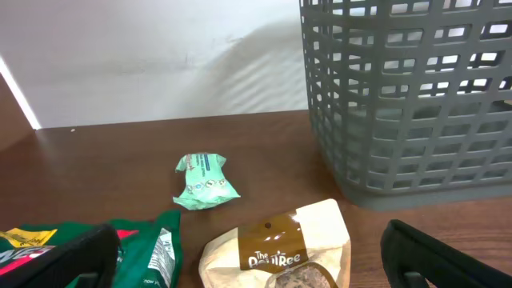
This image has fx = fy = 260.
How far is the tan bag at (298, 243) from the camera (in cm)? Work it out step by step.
Real size ≈ 14.9 cm
Endpoints: (208, 243), (350, 243)
Apparent size = 350 − 208 = 142 px
Depth = focal length × real size ÷ apparent size = 260 × 14.9 ÷ 142 = 27.3 cm
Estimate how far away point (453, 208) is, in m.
0.322
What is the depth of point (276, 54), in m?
0.563
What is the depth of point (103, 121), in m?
0.647
